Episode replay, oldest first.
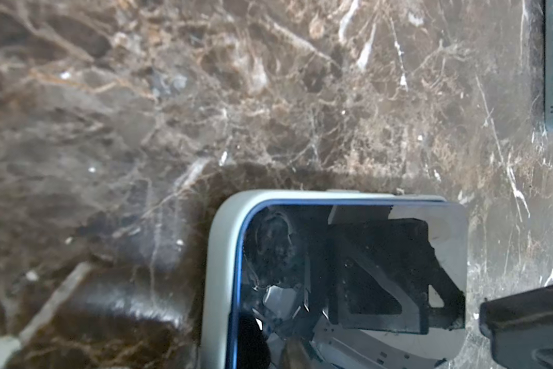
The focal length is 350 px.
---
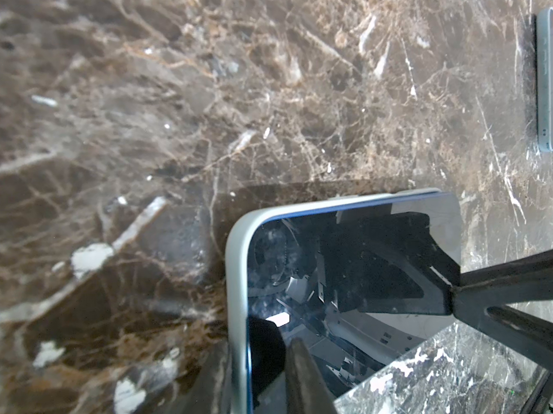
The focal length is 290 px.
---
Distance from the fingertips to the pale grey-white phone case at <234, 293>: 0.023 m.
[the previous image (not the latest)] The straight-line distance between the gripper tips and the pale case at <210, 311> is 0.015 m.
